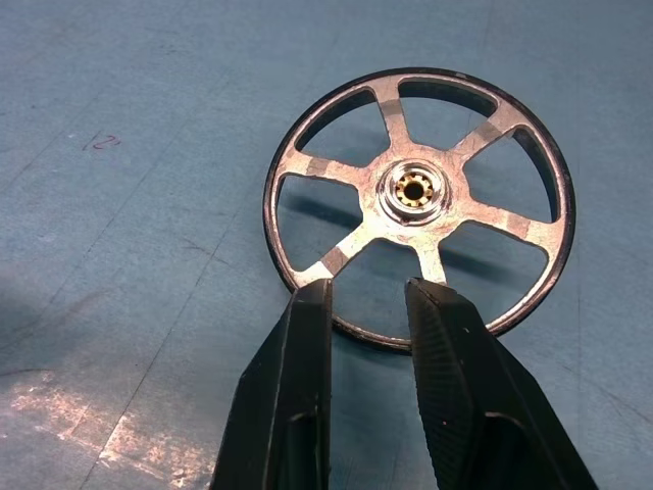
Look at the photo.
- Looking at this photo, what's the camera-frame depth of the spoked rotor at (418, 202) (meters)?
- Approximately 0.111 meters.
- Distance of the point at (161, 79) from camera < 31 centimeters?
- yes
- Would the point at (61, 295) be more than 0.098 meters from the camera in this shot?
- yes
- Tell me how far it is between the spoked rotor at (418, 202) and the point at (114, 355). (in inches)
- Close to 3.8 inches.
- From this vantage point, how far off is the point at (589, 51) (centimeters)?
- Around 20.7 centimeters.
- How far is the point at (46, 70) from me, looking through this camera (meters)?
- The point at (46, 70) sits about 0.170 meters away.
